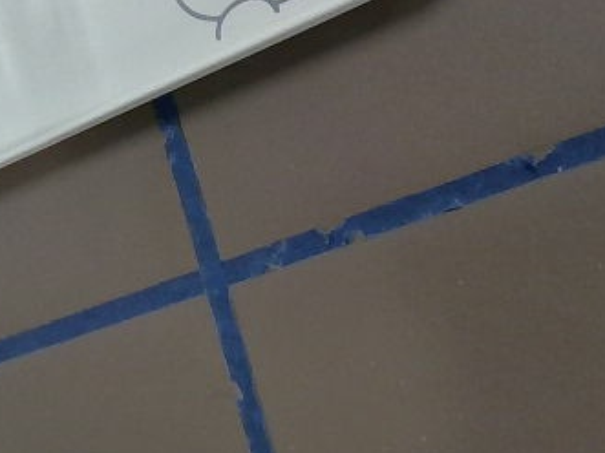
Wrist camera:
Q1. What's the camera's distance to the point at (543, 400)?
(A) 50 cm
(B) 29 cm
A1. (B) 29 cm

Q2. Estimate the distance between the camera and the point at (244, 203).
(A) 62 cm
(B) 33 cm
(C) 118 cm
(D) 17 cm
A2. (B) 33 cm

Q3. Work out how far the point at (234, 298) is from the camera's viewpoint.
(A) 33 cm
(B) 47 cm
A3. (A) 33 cm

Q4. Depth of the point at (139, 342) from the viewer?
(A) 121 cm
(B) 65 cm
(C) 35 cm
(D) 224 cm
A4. (C) 35 cm

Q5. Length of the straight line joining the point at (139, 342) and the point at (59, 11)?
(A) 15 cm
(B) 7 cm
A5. (A) 15 cm

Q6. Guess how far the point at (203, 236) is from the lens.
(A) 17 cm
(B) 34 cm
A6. (B) 34 cm

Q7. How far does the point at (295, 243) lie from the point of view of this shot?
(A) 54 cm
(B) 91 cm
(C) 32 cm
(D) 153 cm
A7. (C) 32 cm

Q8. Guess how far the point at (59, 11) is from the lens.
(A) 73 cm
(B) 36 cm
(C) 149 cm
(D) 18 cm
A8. (B) 36 cm

